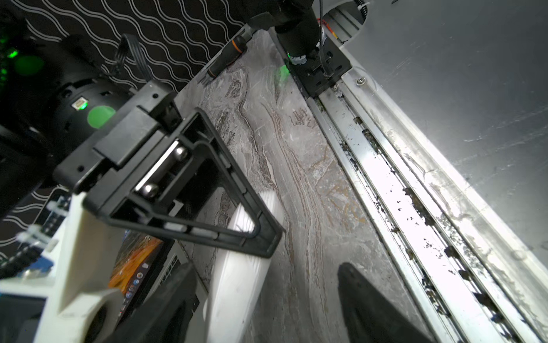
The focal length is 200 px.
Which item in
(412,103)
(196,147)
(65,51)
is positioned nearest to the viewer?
(196,147)

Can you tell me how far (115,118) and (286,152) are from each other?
23.7cm

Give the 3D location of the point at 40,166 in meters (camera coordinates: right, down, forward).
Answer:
(-0.159, -0.003, 0.128)

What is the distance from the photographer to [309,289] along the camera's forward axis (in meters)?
0.230

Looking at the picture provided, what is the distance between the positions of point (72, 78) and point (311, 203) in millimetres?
247

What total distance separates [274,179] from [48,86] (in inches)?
9.67

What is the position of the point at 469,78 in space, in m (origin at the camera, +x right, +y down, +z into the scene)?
(0.209, -0.093, 0.214)

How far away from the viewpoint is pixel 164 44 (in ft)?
1.783

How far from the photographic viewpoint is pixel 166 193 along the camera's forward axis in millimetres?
97

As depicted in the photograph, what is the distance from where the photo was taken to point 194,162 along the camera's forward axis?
0.105 metres

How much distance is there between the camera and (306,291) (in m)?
0.232

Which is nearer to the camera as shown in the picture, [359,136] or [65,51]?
[65,51]

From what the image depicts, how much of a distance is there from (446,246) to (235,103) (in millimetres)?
405

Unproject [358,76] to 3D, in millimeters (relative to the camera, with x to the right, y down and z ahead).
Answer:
(121, -128, 283)

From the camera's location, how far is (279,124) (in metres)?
0.337

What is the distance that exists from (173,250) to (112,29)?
0.547 meters

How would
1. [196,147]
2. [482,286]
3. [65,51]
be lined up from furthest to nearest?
[482,286] → [65,51] → [196,147]

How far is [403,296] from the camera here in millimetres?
188

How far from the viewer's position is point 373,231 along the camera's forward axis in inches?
8.51

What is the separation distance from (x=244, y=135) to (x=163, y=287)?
0.329 metres

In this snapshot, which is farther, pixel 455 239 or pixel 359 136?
pixel 359 136

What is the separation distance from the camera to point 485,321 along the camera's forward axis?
15.9 cm

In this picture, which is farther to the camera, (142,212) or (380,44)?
(380,44)
